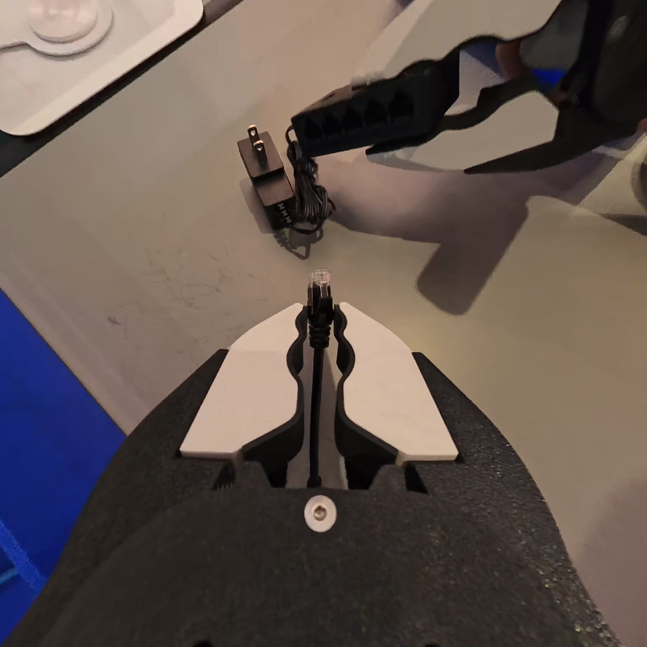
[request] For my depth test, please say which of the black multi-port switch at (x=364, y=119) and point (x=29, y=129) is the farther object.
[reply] point (x=29, y=129)
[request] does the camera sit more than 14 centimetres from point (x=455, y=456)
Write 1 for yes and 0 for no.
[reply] 0
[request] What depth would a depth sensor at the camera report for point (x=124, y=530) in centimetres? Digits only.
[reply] 5.0
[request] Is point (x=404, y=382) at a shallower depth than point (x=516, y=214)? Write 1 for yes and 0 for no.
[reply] 1
